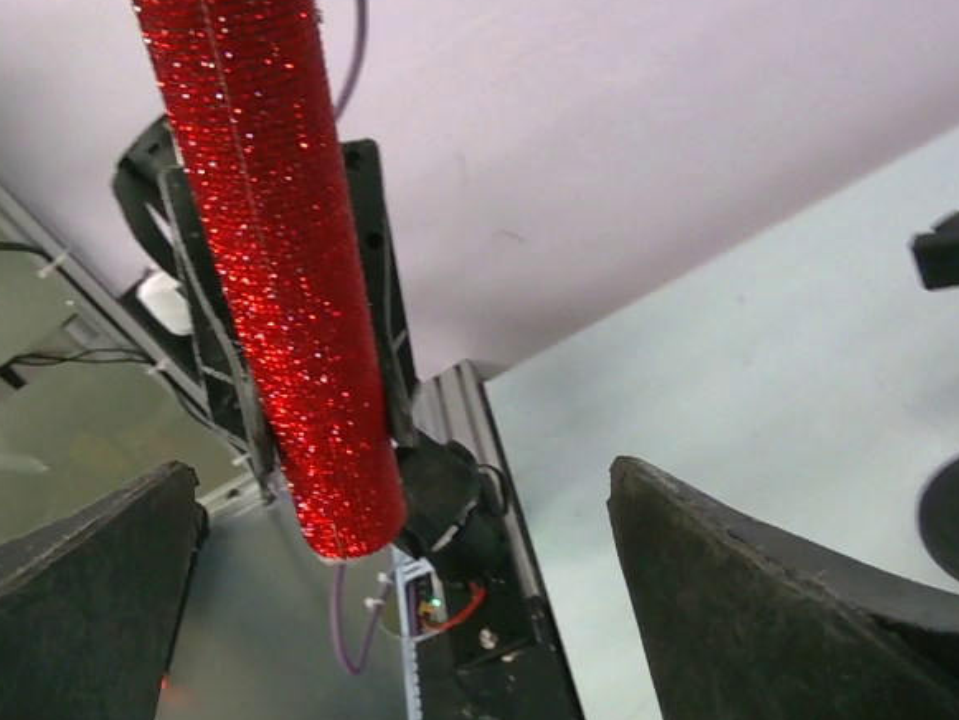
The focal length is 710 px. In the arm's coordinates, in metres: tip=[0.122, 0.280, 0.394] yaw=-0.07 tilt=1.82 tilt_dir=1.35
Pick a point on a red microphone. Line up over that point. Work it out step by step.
Red microphone: at (231, 38)
Spot straight below the gripper: below the picture
Gap right in the picture: about 0.009 m
Gap up in the picture: about 0.046 m
Picture right, in the arm's axes = (cos(yaw), sin(yaw)) = (cos(-0.07), sin(-0.07)) = (0.998, -0.070)
Picture up, in the arm's axes = (-sin(yaw), cos(yaw)) = (0.070, 0.998)
Move = gap right * picture right + gap up * picture up = 0.009 * (0.998, -0.070) + 0.046 * (0.070, 0.998) = (0.012, 0.045) m
Goal = tip + move = (0.122, 0.280) + (0.012, 0.045) = (0.134, 0.325) m
Length of the move = sqrt(0.012^2 + 0.045^2) = 0.047 m
Lined up before moving (within 0.02 m)? 0.047 >= 0.02, so no
